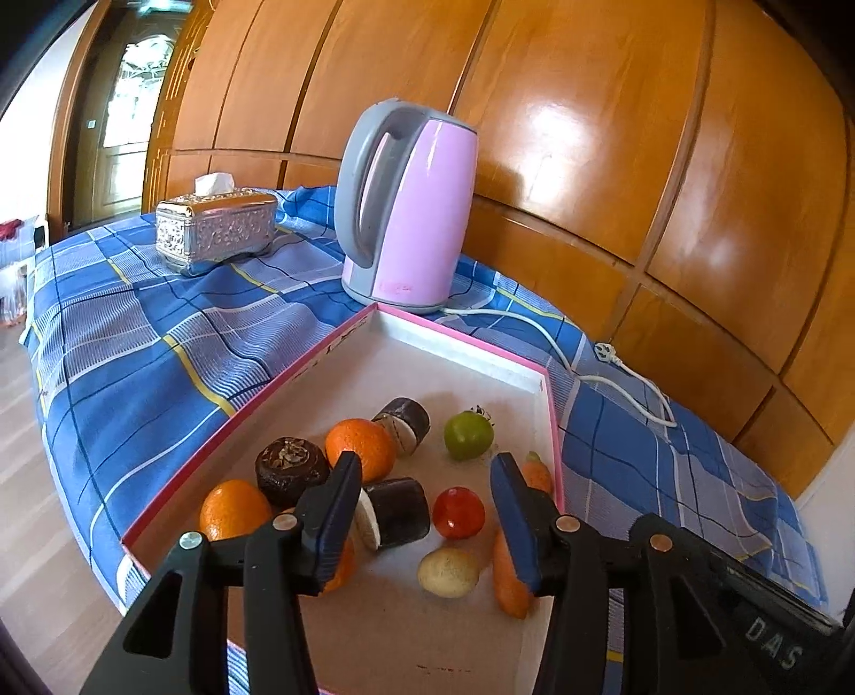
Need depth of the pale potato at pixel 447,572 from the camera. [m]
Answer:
0.127 m.
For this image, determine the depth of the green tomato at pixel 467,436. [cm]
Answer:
21.1 cm.
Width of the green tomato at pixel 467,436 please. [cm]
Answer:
3.4 cm.
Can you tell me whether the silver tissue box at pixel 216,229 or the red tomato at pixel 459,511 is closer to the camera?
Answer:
The red tomato.
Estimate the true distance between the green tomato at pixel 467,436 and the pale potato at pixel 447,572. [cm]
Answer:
9.8 cm.
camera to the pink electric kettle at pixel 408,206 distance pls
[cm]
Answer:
31.6 cm.
